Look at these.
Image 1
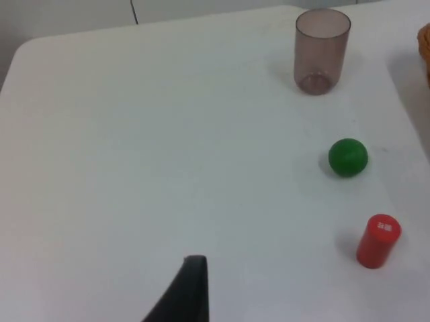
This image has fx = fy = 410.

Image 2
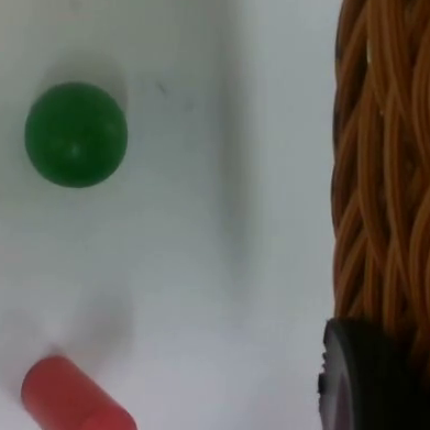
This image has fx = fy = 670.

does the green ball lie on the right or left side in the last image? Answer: left
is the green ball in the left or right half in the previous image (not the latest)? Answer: right
